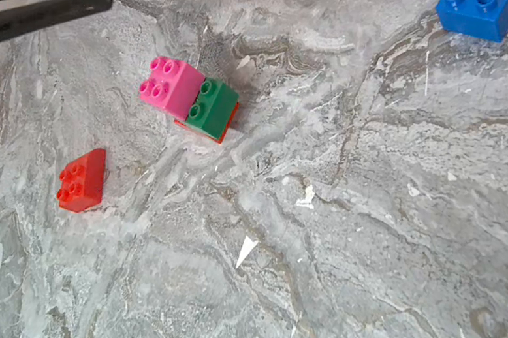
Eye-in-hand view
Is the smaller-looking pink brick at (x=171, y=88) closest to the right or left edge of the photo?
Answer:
left
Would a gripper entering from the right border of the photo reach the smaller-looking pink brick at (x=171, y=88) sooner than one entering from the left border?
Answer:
no
